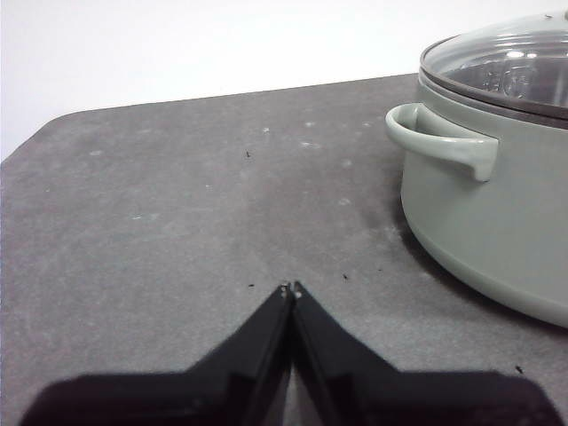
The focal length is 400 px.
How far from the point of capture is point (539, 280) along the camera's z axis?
0.223 metres

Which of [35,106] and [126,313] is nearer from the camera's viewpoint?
[126,313]

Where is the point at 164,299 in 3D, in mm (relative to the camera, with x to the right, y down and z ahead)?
(-95, 65, 306)

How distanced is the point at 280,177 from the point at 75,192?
23.6 cm

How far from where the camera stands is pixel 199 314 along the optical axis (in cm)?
29.1

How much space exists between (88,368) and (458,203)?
25.5 centimetres

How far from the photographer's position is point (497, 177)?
218 millimetres

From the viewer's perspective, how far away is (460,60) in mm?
321

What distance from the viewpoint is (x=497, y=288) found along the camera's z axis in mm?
246

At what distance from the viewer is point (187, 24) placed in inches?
27.05

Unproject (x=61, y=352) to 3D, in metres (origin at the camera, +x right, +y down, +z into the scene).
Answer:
(-0.153, 0.093, 0.271)

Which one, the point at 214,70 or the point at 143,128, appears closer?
the point at 143,128

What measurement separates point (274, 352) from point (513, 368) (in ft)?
0.662

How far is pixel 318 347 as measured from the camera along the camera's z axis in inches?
3.45

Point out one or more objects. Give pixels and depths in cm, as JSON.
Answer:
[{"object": "lid", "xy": [506, 62], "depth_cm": 34.6}, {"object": "steamer", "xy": [497, 214], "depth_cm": 22.6}]

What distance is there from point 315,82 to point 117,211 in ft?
1.588

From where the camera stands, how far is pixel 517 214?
21.7 cm

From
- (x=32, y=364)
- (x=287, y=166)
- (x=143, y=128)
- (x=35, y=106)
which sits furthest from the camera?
(x=35, y=106)
